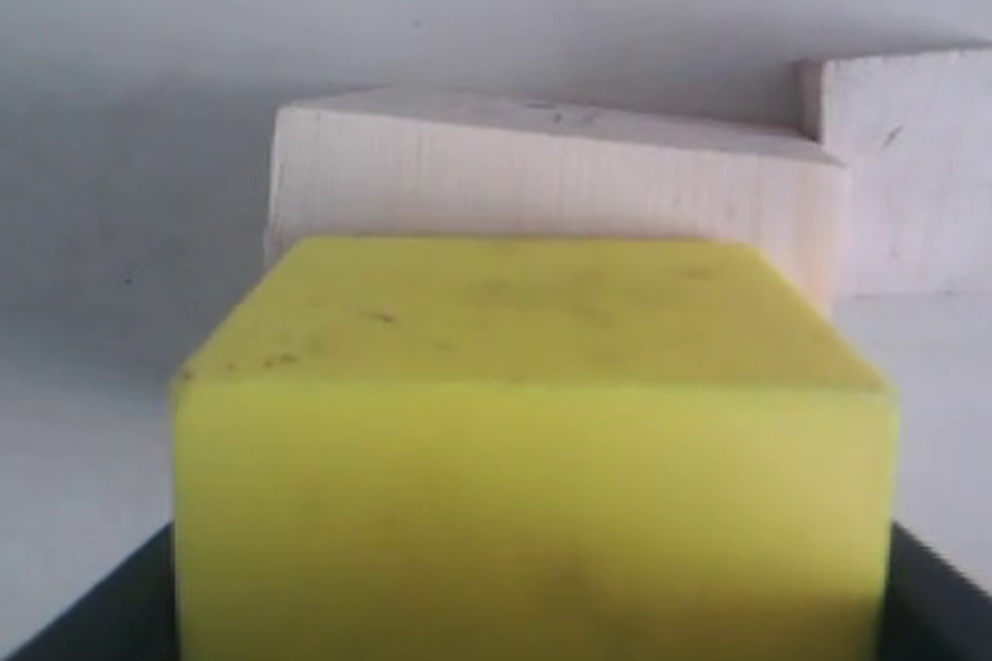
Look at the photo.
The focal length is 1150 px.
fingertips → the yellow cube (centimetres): 2.8
